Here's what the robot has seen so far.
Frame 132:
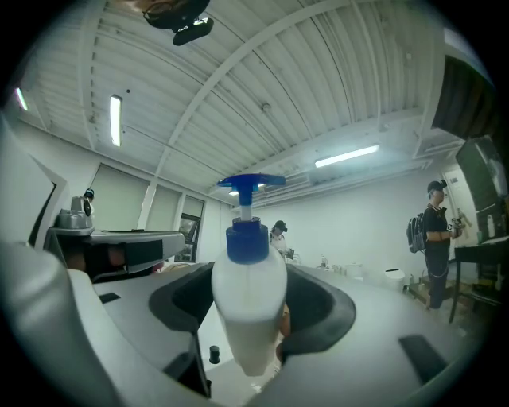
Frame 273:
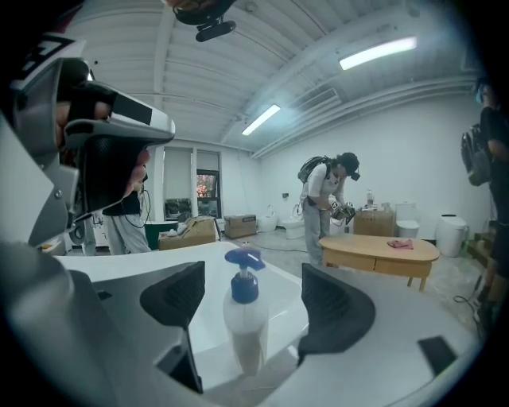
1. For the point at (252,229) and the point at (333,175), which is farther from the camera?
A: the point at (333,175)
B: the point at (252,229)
B
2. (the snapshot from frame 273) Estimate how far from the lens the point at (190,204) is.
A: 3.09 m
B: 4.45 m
A
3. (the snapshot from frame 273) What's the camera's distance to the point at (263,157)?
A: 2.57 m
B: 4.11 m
B
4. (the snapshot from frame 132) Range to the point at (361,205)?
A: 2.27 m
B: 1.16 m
A
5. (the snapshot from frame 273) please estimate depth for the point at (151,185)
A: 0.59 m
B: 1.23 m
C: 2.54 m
C
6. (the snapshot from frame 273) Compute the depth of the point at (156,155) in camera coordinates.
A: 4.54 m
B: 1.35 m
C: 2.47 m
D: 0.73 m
C
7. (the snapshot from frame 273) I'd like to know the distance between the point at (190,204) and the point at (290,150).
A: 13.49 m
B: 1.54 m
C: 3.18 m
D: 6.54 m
C
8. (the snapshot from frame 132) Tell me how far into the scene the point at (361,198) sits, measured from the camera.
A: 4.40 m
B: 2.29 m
B
